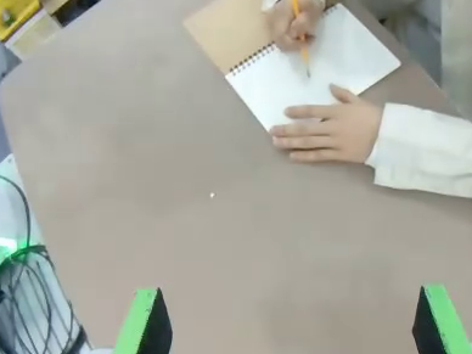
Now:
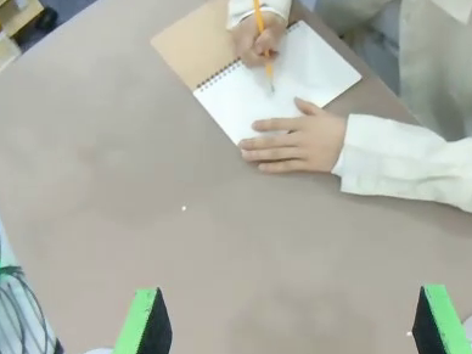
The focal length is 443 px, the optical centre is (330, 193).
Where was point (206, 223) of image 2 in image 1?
[233, 211]
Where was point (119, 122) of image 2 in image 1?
[150, 105]
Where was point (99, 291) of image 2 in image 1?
[123, 276]
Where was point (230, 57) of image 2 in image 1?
[264, 41]
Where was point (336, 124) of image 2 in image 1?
[371, 113]
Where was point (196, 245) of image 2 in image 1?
[222, 233]
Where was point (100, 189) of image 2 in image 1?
[128, 172]
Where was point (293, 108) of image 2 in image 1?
[328, 95]
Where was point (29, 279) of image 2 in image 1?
[55, 261]
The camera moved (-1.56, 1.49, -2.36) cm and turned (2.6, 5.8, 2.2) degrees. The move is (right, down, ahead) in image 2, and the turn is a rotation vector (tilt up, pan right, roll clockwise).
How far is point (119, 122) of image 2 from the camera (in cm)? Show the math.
Match in image 1: (150, 105)
Lens distortion: too large to triangulate
Depth by eye ≈ 60.5 cm
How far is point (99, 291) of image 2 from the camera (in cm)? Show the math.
Match in image 1: (123, 276)
Lens distortion: too large to triangulate
Depth by eye ≈ 52.8 cm
